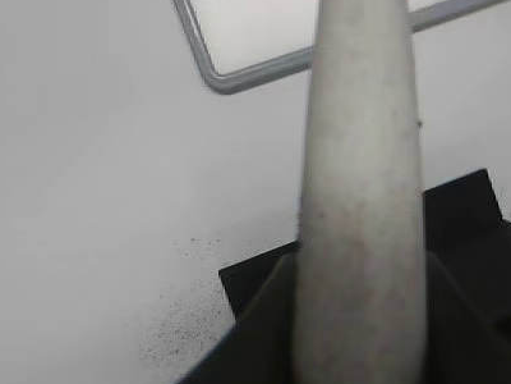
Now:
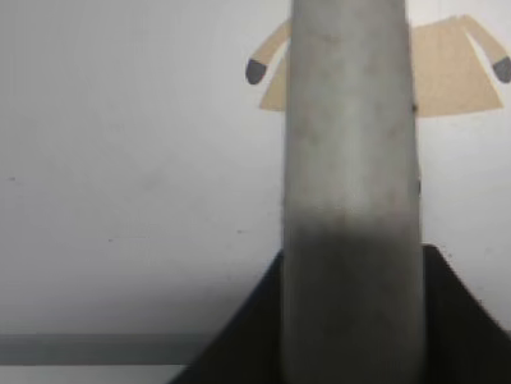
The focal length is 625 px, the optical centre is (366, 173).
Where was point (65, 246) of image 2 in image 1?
[249, 23]
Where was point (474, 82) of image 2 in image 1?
out of view
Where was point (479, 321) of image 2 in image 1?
on the gripper
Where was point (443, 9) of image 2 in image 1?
out of view
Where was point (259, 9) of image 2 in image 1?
out of view
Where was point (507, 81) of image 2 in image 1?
out of view
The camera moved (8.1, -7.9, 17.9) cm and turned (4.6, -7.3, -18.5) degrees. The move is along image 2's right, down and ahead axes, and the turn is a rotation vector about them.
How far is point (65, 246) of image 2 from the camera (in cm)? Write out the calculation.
In image 1: (249, 23)
Lens distortion: small
With the camera's turn undone = (249, 23) rotated by (-4.6, 7.3, 18.5) degrees = (374, 60)
Parallax in x = 374 − 65 = 309 px
Pixels from centre = 374 − 366 = 8 px
Depth = (focal length × move right − pixels from centre × move ahead) ÷ parallax = (625 × 8.1 − 8 × 17.9) ÷ 309 = (5062.5 − 143.2) ÷ 309 = 4919.3 ÷ 309 = 15.9 cm
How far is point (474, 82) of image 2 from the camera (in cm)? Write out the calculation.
In image 1: out of view, so can't triangulate
Depth ≈ 15.4 cm
